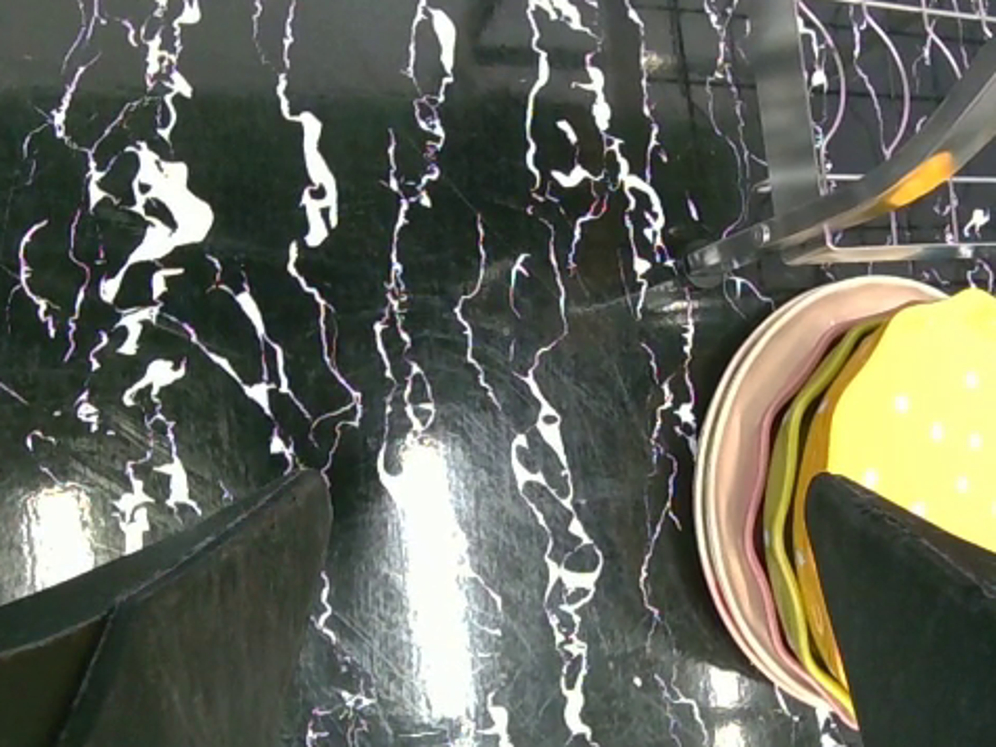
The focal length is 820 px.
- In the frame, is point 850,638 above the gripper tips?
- No.
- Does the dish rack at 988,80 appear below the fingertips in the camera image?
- No.
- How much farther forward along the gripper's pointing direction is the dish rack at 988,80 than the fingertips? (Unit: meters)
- Approximately 0.126m.
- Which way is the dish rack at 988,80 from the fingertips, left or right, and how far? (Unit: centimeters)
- Right by 11.2cm.
